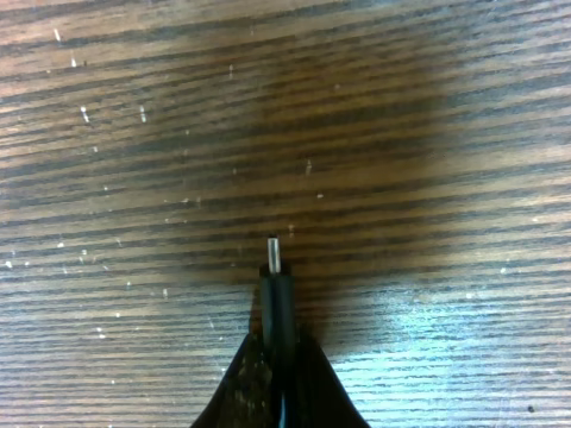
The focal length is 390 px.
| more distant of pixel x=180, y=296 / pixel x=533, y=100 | pixel x=180, y=296 |
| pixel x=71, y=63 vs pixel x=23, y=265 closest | pixel x=71, y=63 |
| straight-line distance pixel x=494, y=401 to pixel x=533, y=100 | 7 centimetres |
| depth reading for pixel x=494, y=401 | 9 centimetres |
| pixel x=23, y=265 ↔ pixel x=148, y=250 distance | 4 centimetres |
